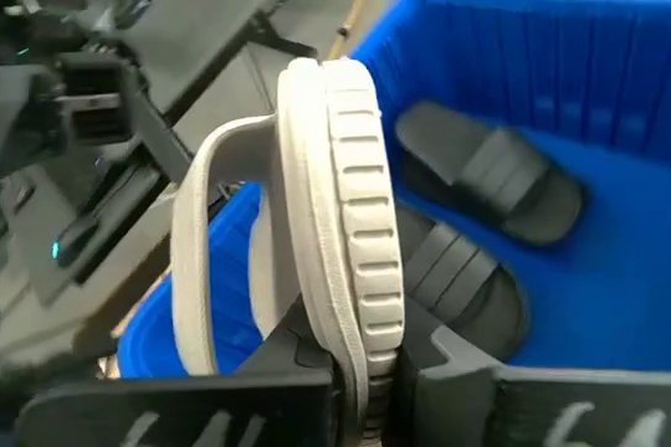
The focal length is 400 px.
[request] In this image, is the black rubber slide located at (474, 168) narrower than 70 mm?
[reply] No
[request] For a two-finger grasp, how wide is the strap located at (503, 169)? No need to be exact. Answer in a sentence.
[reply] I'd put it at 66 mm.
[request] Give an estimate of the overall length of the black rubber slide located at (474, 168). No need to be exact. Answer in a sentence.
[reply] It's 223 mm long.
